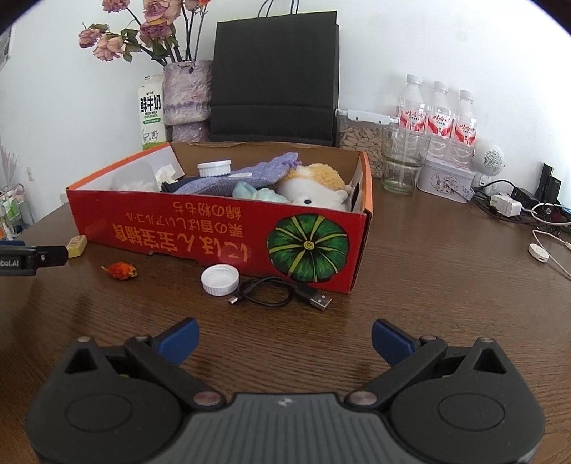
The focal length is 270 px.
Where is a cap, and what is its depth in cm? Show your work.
Pixel: (220, 280)
Opposite edges: (200, 280), (239, 280)
Span in pixels = 239 - 200 = 39 px
Physical span ~ 3.1 cm
Depth = focal length * physical span / span in pixels = 270 * 3.1 / 39 = 21.5 cm
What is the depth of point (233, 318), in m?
0.183
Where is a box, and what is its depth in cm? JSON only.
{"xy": [221, 232], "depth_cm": 19.9}
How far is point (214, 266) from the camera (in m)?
0.216
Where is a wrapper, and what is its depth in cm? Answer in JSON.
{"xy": [120, 270], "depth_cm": 20.5}
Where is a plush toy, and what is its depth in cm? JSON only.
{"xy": [314, 187], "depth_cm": 26.3}
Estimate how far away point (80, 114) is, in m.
0.662
